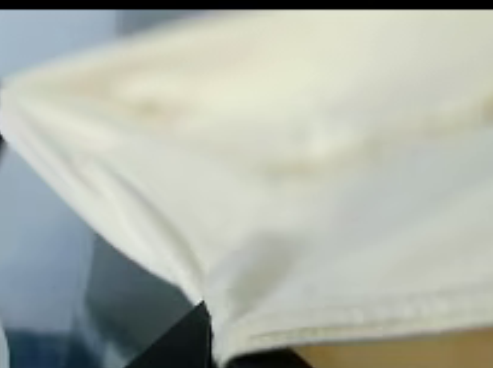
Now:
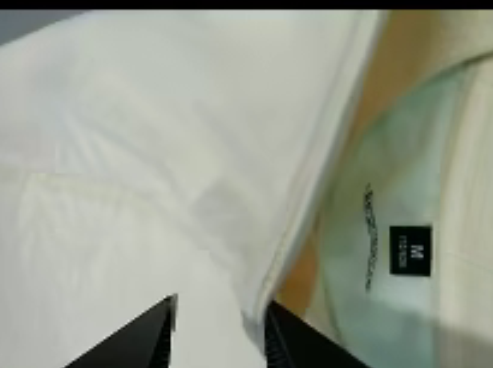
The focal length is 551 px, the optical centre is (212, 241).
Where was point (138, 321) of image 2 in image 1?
on the gripper
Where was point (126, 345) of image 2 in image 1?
on the gripper
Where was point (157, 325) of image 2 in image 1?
on the gripper
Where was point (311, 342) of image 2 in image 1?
on the gripper
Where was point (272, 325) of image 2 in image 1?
on the gripper
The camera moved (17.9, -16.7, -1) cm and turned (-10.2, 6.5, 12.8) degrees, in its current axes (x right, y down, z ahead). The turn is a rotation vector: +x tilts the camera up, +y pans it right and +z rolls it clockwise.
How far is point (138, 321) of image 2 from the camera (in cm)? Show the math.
Match in image 1: it moves with the camera, so can't triangulate
Depth ≈ 17.2 cm
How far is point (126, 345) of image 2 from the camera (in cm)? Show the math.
Match in image 1: it moves with the camera, so can't triangulate
Depth ≈ 15.3 cm
